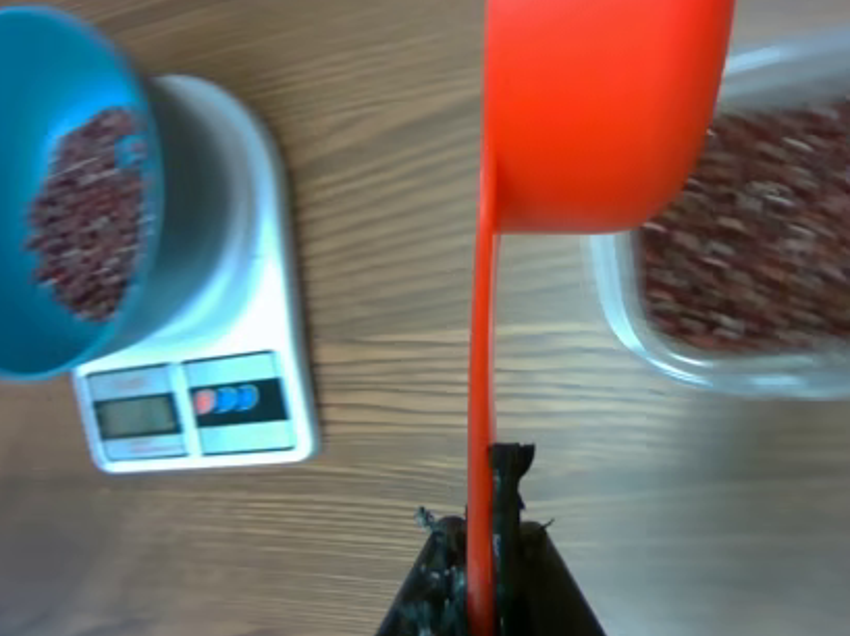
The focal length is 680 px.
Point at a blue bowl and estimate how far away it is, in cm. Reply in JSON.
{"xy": [25, 71], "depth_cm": 33.5}
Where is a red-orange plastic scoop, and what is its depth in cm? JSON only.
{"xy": [607, 5], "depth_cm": 8.9}
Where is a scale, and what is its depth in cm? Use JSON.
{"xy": [196, 400], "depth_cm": 37.7}
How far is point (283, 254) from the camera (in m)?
0.360
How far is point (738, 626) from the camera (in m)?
0.307
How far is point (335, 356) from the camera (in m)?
0.371
